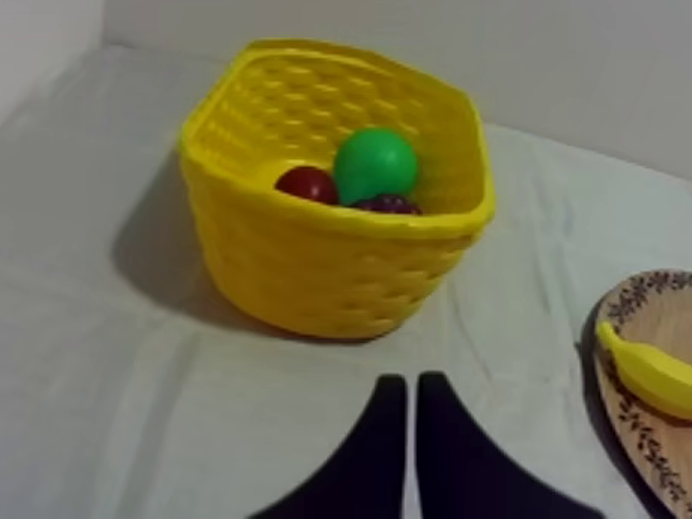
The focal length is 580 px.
From the image, the width of the basket seen at [328, 270] is estimated at 17.9 cm.
Out of the banana seen at [674, 378] and the green round fruit seen at [375, 164], the one further from the camera is the green round fruit.
